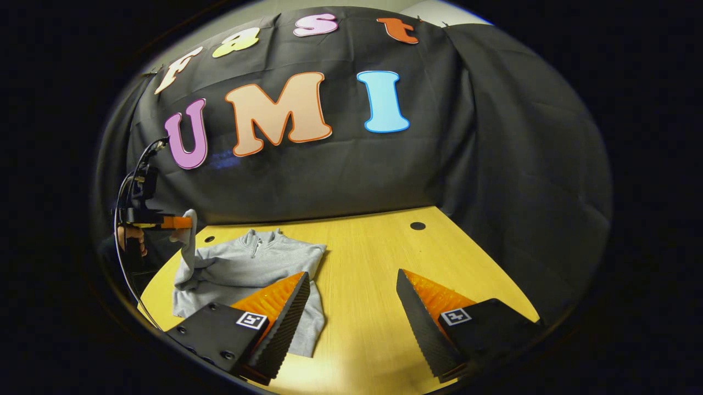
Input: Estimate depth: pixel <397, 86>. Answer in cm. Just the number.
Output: 55.4
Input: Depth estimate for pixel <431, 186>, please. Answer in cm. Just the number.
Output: 69.6
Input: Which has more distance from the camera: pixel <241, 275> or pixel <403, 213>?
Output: pixel <403, 213>
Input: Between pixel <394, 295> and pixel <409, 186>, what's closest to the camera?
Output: pixel <394, 295>
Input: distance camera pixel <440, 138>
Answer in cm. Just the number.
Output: 62.5
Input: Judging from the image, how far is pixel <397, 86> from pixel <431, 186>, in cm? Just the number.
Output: 50.4
